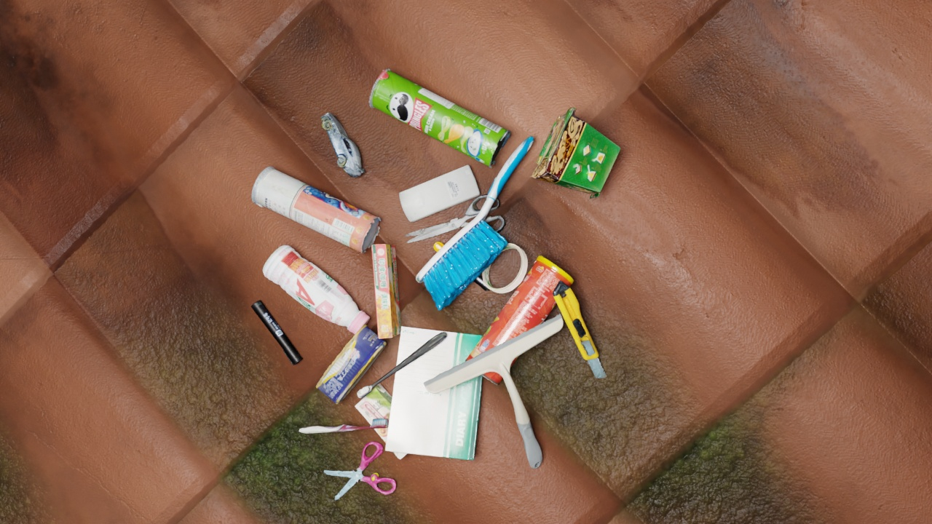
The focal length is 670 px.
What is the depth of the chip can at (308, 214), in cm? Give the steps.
Opposite edges: (255, 181), (375, 238)
Actual size parallel to the image plane ≈ 22.9 cm
Size in pixels = √((375 − 255)² + (238 − 181)²) = 133 px
Depth = focal length × actual size / size in pixels = 670 × 22.9 / 133 = 115.4 cm
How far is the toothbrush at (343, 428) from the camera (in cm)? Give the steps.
Opposite edges: (298, 431), (387, 422)
Actual size parallel to the image plane ≈ 15.3 cm
Size in pixels = √((387 − 298)² + (431 − 422)²) = 89 px
Depth = focal length × actual size / size in pixels = 670 × 15.3 / 89 = 115.2 cm
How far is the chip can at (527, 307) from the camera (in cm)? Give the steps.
Opposite edges: (542, 256), (470, 359)
Actual size parallel to the image plane ≈ 20.8 cm
Size in pixels = √((542 − 470)² + (359 − 256)²) = 126 px
Depth = focal length × actual size / size in pixels = 670 × 20.8 / 126 = 110.6 cm
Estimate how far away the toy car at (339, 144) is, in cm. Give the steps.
Opposite edges: (330, 112), (356, 177)
Actual size parallel to the image plane ≈ 12.0 cm
Size in pixels = √((356 − 330)² + (177 − 112)²) = 70 px
Depth = focal length × actual size / size in pixels = 670 × 12.0 / 70 = 114.9 cm
